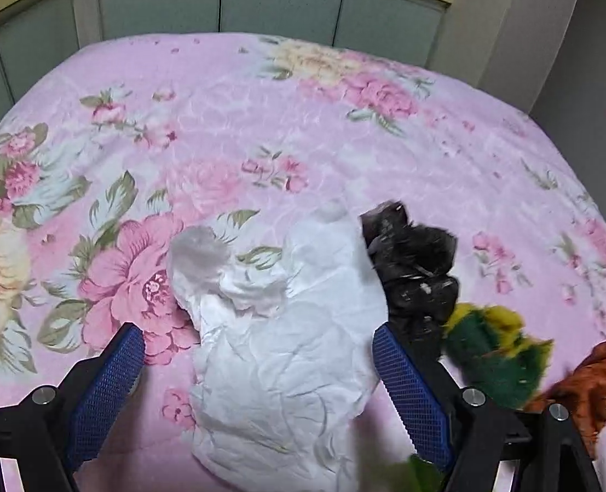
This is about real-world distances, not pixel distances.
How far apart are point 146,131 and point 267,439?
0.203 meters

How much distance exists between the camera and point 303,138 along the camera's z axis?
235 millimetres

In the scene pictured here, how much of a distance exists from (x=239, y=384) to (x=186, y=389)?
0.031 m

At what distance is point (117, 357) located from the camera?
8.7cm

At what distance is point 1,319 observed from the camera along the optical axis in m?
0.113

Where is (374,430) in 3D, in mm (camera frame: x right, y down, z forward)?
(33, 79, 127)

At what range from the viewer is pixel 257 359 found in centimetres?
11.2

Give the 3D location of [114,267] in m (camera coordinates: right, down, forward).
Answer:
(-0.091, 0.011, 0.145)

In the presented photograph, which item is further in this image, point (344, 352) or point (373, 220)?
point (373, 220)

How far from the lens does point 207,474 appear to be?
4.07 inches

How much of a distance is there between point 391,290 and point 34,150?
9.57 inches

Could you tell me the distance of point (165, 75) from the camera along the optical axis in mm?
249

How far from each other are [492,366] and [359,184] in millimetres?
138

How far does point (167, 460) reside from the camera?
0.103 metres

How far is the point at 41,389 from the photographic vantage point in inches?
2.39

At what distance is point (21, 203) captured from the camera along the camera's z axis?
15.2 cm

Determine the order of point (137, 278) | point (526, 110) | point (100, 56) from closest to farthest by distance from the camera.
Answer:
point (137, 278), point (100, 56), point (526, 110)

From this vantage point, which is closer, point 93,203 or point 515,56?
point 93,203

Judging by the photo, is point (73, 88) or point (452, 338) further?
point (73, 88)

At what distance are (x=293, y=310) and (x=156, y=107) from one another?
0.194m

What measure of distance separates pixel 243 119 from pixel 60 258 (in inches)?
6.30

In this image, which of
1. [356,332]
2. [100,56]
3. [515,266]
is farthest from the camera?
[100,56]

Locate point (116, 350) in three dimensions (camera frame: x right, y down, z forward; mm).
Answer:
(-56, 32, 88)
